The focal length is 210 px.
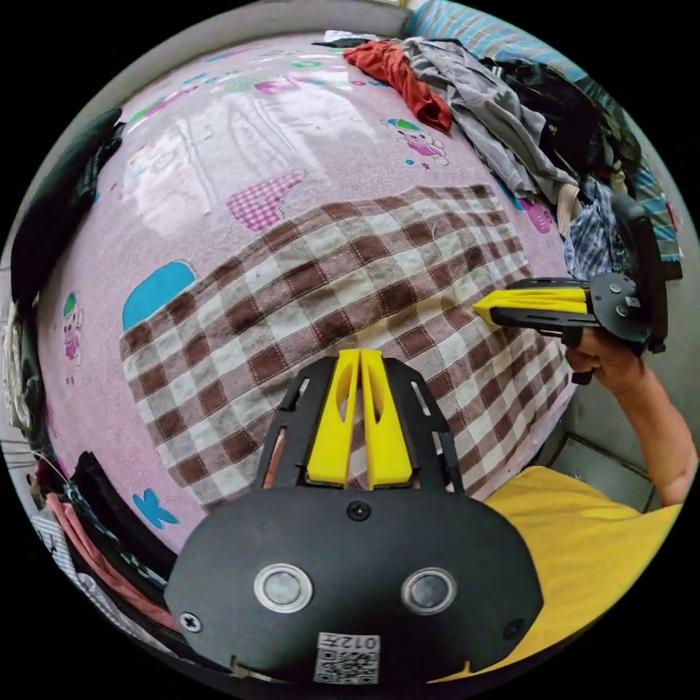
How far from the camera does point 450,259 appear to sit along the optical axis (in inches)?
9.15

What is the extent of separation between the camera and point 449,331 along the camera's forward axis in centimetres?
23.1

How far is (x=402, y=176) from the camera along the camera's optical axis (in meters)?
0.250

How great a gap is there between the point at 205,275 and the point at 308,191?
0.575 feet

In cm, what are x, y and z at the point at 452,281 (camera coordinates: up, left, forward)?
(9.5, -12.9, 23.5)

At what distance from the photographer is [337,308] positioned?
0.673ft

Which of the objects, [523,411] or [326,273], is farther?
[523,411]

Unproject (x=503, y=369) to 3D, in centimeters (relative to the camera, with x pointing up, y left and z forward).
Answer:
(-1.9, -22.2, 25.2)

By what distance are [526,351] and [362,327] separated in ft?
0.908

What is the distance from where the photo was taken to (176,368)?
0.195 meters

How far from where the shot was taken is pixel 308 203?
224 mm

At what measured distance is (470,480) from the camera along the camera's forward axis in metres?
0.234

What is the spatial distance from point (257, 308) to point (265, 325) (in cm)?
2.0

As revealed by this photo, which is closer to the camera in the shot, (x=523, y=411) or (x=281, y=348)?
(x=281, y=348)

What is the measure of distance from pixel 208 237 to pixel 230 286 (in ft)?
0.315

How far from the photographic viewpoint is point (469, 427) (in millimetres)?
238

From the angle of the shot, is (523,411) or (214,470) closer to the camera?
(214,470)

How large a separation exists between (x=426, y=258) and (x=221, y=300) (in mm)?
245

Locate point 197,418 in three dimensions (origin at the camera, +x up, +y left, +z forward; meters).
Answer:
(-0.072, 0.179, 0.193)

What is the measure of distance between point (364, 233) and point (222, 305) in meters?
0.177

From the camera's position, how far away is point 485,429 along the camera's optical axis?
24.2cm
